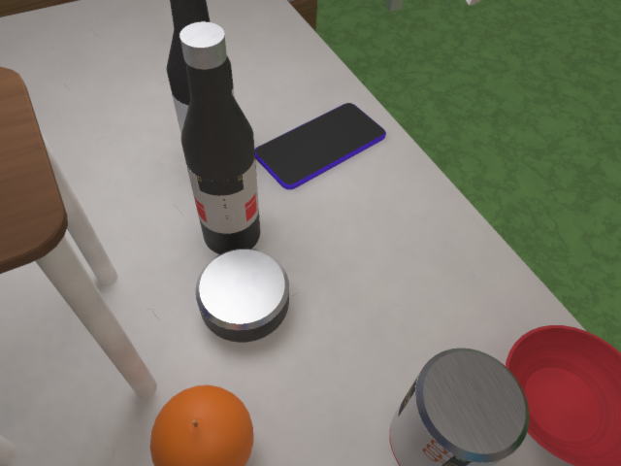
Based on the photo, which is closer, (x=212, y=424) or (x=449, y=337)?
(x=212, y=424)

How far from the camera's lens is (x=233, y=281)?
0.45 meters

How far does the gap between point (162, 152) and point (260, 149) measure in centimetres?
11.6

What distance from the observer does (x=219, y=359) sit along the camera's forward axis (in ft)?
1.46

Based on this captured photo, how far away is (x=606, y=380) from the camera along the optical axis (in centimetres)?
43.3

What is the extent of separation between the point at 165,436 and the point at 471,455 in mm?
203

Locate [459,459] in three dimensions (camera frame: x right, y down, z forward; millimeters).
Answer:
(92, 141, 308)

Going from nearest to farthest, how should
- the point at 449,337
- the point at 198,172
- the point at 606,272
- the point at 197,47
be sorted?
the point at 197,47
the point at 198,172
the point at 449,337
the point at 606,272

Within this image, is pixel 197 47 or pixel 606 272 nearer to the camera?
pixel 197 47

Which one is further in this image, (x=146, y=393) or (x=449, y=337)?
(x=449, y=337)

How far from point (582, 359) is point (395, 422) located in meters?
0.19

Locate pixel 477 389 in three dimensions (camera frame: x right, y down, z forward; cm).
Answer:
(11.0, 10.3, 32.6)

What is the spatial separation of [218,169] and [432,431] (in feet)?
0.82

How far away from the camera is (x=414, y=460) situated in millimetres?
359

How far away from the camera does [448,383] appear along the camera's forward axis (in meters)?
0.33

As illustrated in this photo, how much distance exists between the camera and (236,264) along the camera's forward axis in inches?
18.20

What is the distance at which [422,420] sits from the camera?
1.039 ft

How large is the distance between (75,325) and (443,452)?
33.8cm

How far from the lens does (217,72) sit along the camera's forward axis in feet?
1.15

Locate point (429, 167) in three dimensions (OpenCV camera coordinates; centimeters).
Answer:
(14.2, -7.8, 59.3)

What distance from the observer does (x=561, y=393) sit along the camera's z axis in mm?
435

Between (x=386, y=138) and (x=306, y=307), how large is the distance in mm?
256

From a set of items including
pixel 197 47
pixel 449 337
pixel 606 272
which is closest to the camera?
pixel 197 47
